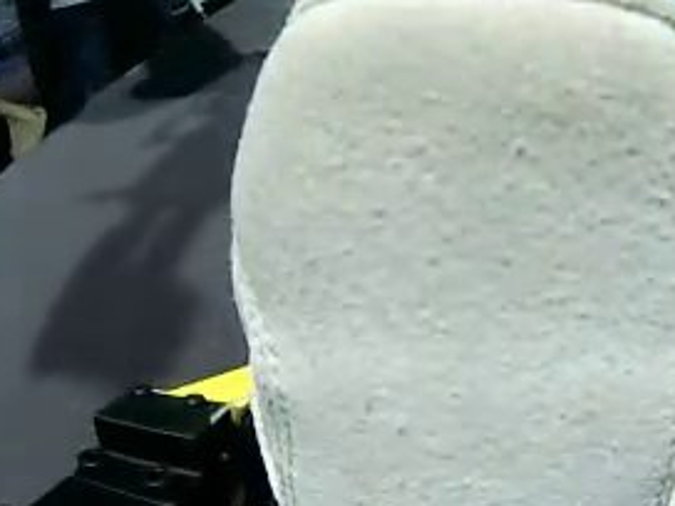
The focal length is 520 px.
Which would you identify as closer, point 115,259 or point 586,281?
point 586,281

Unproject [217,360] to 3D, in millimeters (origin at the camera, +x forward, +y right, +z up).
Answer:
(176, -42, -37)

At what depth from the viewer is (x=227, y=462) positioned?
0.271 ft

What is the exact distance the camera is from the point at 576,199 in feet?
0.166

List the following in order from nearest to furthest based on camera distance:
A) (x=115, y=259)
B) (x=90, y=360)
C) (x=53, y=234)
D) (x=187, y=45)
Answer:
(x=90, y=360), (x=115, y=259), (x=53, y=234), (x=187, y=45)

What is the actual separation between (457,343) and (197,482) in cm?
4.5

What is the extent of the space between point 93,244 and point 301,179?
0.227 m

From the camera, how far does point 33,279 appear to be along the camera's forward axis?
0.762ft

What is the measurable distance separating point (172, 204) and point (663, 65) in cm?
25.4

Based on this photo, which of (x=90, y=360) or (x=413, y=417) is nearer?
(x=413, y=417)

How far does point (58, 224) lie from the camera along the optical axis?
271 mm

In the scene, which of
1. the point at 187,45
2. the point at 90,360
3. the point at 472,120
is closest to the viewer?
the point at 472,120

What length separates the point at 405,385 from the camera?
0.196 ft

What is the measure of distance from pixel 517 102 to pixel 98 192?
0.976ft

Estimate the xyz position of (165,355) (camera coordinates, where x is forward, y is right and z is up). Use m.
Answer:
(0.181, -0.063, -0.038)

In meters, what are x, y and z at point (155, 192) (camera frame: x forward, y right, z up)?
(0.283, -0.103, 0.030)

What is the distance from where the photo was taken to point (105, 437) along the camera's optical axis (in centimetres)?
7.9

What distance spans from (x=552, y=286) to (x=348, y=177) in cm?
2.5

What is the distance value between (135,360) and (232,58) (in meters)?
0.384

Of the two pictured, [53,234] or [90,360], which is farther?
[53,234]

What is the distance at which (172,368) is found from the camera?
0.578 ft

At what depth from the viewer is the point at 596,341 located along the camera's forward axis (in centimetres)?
5.3

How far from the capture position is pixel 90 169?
0.325 m
